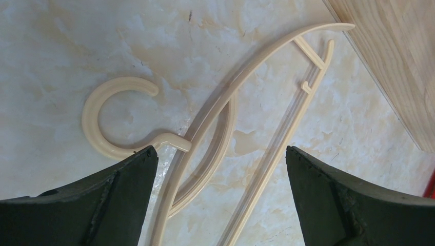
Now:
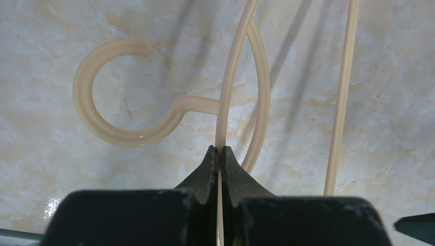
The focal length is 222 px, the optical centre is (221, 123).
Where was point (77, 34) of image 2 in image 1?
[89, 62]
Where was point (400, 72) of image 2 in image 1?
[352, 124]
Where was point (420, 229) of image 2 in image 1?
moved
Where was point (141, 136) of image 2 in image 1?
hidden
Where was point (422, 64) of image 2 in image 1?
[363, 119]
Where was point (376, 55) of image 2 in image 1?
[341, 111]
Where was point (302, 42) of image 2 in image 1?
[299, 96]
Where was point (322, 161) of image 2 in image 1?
hidden
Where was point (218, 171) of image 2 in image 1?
on the gripper
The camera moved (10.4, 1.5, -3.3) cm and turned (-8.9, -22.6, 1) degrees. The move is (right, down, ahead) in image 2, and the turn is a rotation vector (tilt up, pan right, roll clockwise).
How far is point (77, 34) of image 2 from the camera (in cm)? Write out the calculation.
In image 1: (89, 62)
Lens distortion: small
With the camera's turn undone = (89, 62) rotated by (8.9, 22.6, -1) degrees = (185, 35)
Disparity in x = 185 − 77 = 108 px
Pixels from centre = 185 − 221 = -36 px
Depth = (focal length × move right − pixels from centre × move ahead) ÷ disparity = (222 × 10.4 − (-36) × (-3.3)) ÷ 108 = (2308.8 − 118.8) ÷ 108 = 2190 ÷ 108 = 20.3 cm
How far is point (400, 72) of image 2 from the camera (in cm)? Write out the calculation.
In image 1: (352, 124)
Lens distortion: small
With the camera's turn undone = (352, 124) rotated by (8.9, 22.6, -1) degrees = (521, 77)
Disparity in x = 521 − 400 = 121 px
Pixels from centre = 521 − 221 = 300 px
Depth = (focal length × move right − pixels from centre × move ahead) ÷ disparity = (222 × 10.4 − 300 × (-3.3)) ÷ 121 = (2308.8 − (-990)) ÷ 121 = 3298.8 ÷ 121 = 27.3 cm
